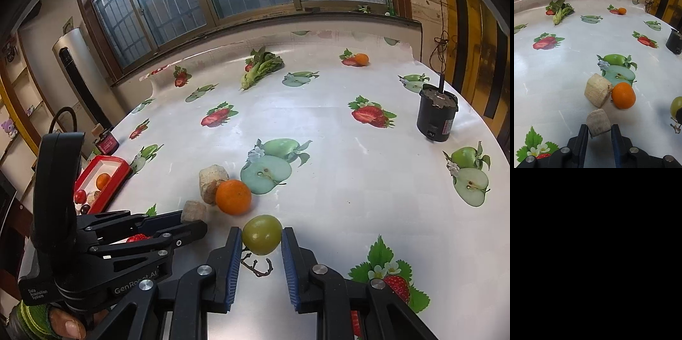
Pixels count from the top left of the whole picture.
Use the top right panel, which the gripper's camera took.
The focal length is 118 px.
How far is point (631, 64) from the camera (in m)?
0.22
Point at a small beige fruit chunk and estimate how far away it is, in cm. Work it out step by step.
Pixel: (598, 123)
Endpoints: (593, 110), (602, 134)
Apparent size = √((602 - 593)² + (134 - 110)²) = 26 px
Actual size ≈ 2.6 cm
Distance = focal length · actual size / apparent size = 118 · 2.6 / 26 = 11.8 cm
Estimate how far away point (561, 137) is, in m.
0.13
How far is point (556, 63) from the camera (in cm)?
19.2
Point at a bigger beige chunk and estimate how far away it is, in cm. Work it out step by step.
Pixel: (597, 91)
Endpoints: (589, 100), (605, 78)
Apparent size = √((605 - 589)² + (100 - 78)²) = 27 px
Actual size ≈ 3.4 cm
Distance = focal length · actual size / apparent size = 118 · 3.4 / 27 = 14.9 cm
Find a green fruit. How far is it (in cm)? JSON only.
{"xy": [679, 104], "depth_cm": 10.8}
